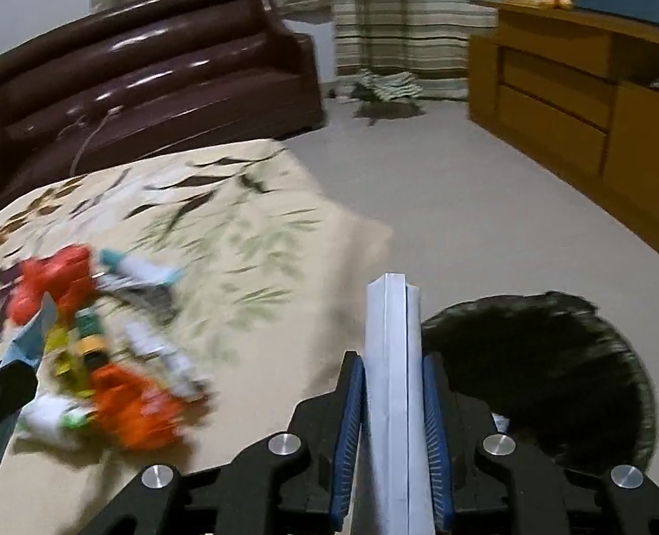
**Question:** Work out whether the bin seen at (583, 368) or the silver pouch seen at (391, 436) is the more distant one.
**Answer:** The bin.

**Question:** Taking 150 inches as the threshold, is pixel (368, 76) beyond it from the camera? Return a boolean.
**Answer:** False

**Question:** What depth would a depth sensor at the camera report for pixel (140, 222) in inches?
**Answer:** Its depth is about 15.2 inches.

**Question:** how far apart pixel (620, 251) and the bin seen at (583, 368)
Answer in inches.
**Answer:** It's about 40.4 inches.

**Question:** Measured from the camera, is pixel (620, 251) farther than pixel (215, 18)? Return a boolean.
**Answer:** False

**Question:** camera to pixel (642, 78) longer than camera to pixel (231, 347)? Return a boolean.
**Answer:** True

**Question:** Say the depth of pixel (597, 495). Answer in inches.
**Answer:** Maybe 2.3 inches.

